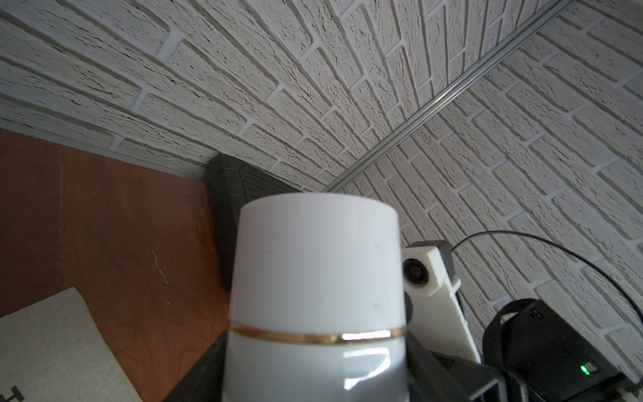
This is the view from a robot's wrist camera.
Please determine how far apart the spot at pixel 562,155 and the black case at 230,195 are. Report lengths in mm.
Measured in 3D, the distance from the spot at pixel 562,155 to the black case at 230,195 is 789 millimetres.
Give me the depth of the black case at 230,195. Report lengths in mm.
From the viewpoint of this photo, the black case at 230,195 is 419 millimetres away.
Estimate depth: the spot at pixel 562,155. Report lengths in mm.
The spot at pixel 562,155 has a depth from the camera of 558 millimetres.
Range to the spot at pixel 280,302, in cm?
The spot at pixel 280,302 has a depth from the camera of 6.6 centimetres.
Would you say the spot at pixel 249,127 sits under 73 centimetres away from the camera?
Yes.
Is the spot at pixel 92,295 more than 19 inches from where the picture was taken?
No.
